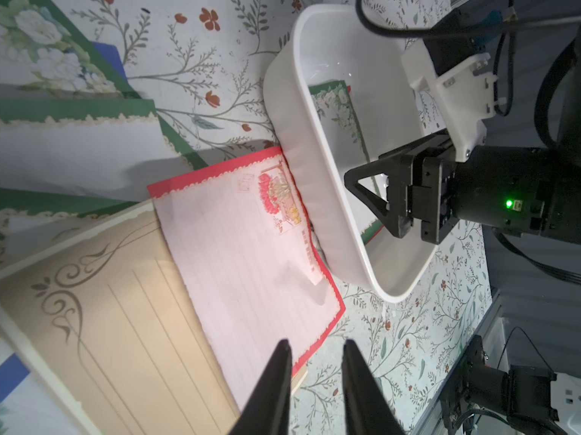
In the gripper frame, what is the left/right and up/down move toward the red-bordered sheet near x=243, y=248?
Left 5.4 cm / down 2.3 cm.

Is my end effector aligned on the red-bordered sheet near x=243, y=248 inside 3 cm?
No.

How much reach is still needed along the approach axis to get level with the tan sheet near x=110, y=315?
~3.3 cm.

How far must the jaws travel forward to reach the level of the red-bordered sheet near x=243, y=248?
~9.5 cm.

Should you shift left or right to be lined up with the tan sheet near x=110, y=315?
Left.

